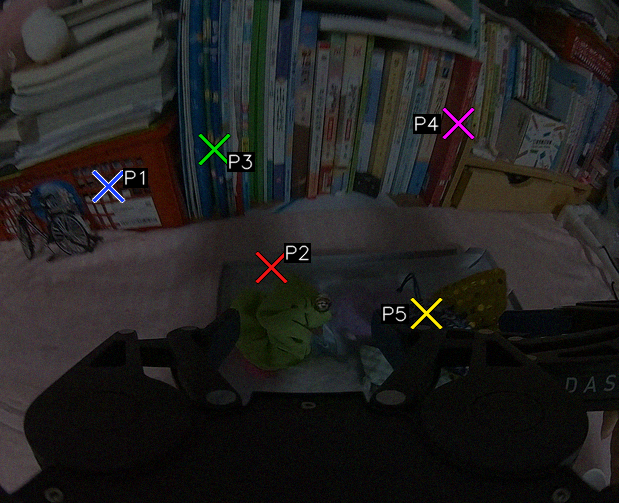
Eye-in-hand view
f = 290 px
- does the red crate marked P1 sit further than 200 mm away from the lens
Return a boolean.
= True
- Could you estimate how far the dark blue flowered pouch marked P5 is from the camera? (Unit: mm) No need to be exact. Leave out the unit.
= 187
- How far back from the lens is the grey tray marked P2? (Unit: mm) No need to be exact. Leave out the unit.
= 272
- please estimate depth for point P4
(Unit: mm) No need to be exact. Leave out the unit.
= 319
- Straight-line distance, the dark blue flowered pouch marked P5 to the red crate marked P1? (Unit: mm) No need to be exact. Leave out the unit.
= 341
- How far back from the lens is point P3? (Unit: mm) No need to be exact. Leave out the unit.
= 295
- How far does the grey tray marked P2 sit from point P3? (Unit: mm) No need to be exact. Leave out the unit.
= 145
